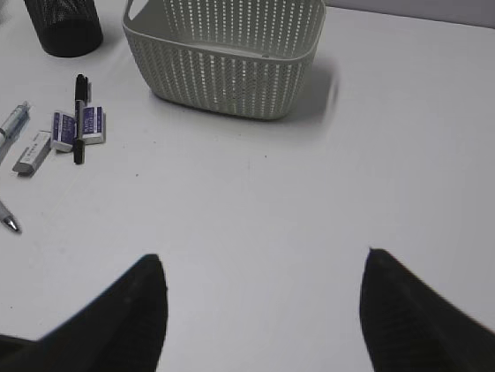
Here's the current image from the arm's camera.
- teleop check: sideways distance from claw to the basket at (225, 53)?
A: right 0.033 metres B: left 0.033 metres
- B: left 0.033 metres
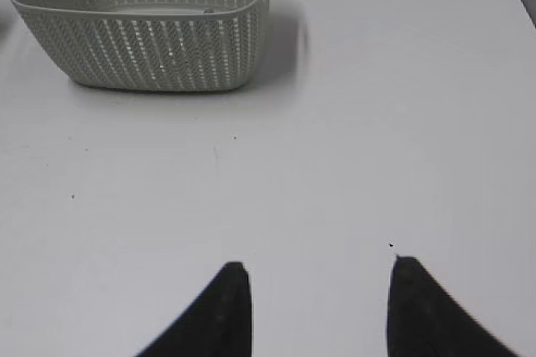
- teleop check: sideways distance from claw to the basket at (142, 15)?
A: left 0.129 metres B: right 0.129 metres
- A: left 0.129 metres
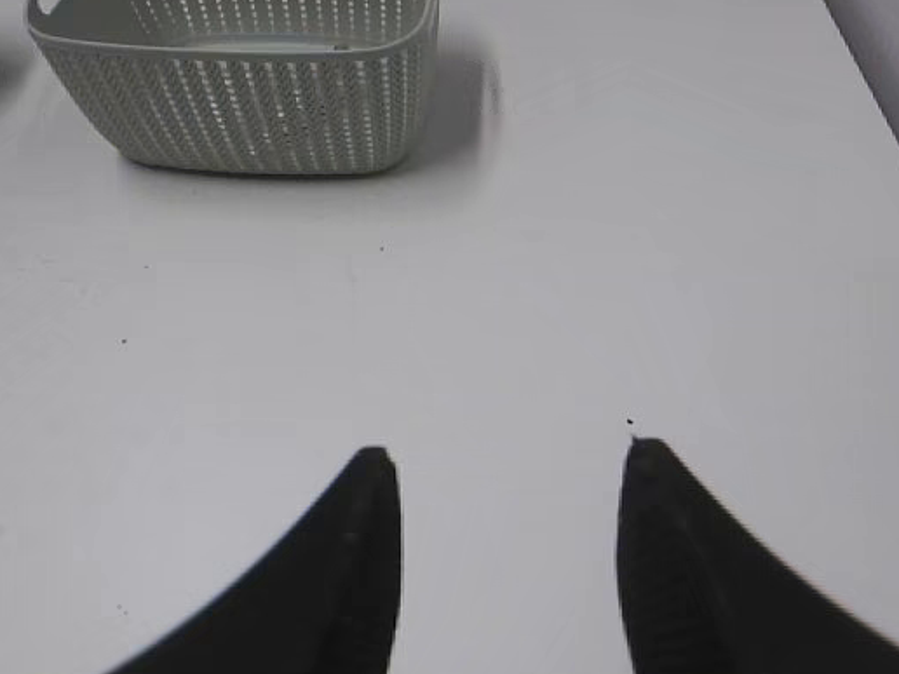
- teleop check: sideways distance from claw to the basket at (250, 60)?
A: left 0.120 metres B: right 0.120 metres
- A: left 0.120 metres
